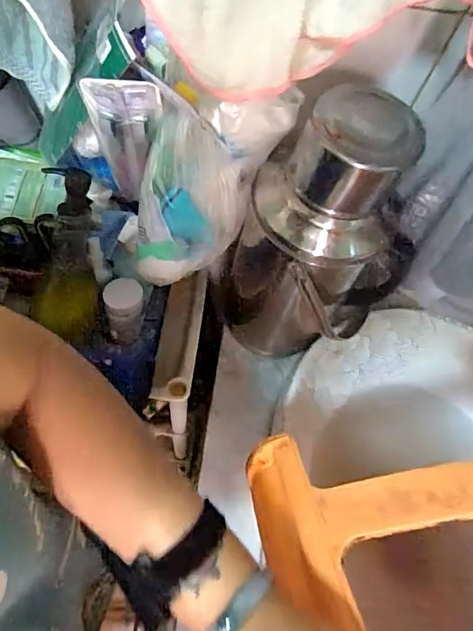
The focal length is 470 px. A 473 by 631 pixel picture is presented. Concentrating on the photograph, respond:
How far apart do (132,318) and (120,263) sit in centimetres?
7.7

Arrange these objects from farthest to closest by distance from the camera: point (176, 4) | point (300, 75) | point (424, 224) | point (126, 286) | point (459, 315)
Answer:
point (459, 315), point (126, 286), point (424, 224), point (300, 75), point (176, 4)

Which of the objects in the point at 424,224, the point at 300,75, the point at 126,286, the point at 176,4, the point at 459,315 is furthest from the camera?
the point at 459,315

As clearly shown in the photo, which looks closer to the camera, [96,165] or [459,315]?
[96,165]

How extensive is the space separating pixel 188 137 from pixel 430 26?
0.25 meters

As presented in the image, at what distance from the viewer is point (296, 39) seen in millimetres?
342

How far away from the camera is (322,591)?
14.83 inches

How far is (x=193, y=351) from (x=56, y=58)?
41.7cm

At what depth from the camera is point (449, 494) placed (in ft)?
1.33

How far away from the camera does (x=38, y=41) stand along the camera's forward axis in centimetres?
39.3

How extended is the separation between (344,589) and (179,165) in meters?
0.36

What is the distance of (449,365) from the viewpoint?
30.06 inches

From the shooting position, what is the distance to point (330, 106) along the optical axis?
1.365 ft

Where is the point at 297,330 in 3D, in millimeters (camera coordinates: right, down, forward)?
(79, 12, 685)

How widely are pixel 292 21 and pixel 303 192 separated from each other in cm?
15.9

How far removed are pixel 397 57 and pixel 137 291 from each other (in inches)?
15.04

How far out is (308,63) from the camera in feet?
1.20

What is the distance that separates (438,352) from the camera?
76.5cm

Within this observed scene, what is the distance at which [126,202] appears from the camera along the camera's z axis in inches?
22.78

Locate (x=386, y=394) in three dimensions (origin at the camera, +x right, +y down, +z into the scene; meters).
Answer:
(0.222, 0.109, 0.793)

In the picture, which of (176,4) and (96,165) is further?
(96,165)

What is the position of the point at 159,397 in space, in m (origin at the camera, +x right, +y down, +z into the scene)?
(-0.110, 0.102, 0.650)

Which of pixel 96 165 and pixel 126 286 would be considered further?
pixel 126 286
